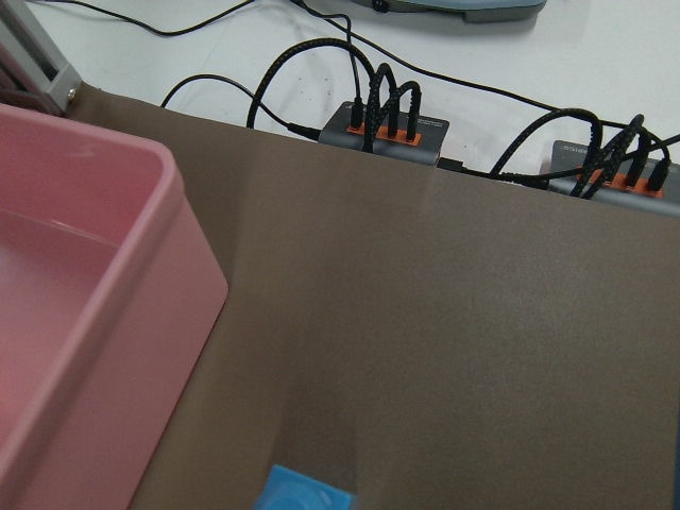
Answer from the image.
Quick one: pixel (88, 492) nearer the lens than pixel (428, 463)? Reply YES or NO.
YES
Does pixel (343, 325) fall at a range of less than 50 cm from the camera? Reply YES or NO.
YES
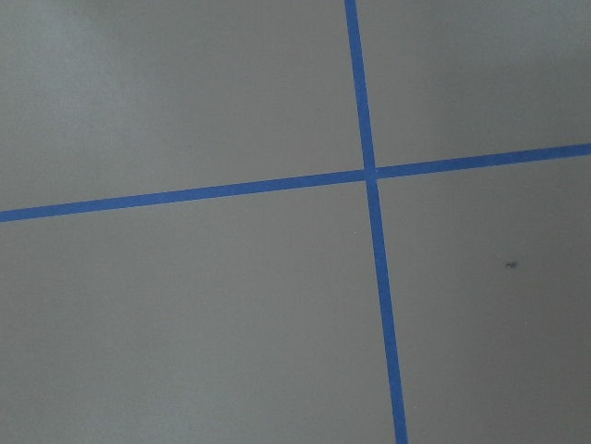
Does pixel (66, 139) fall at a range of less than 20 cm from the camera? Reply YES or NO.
NO
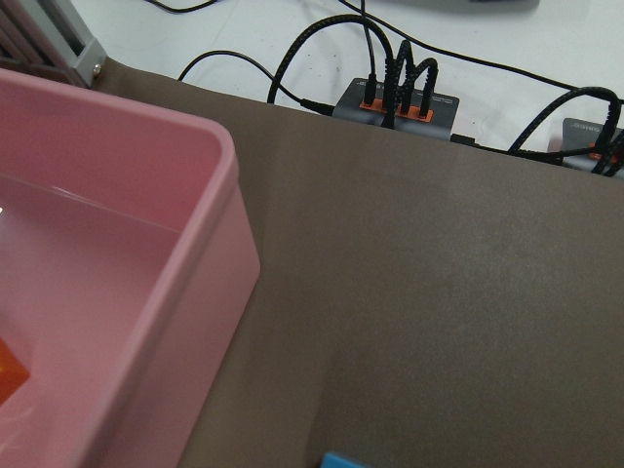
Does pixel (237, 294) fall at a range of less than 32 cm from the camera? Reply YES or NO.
YES
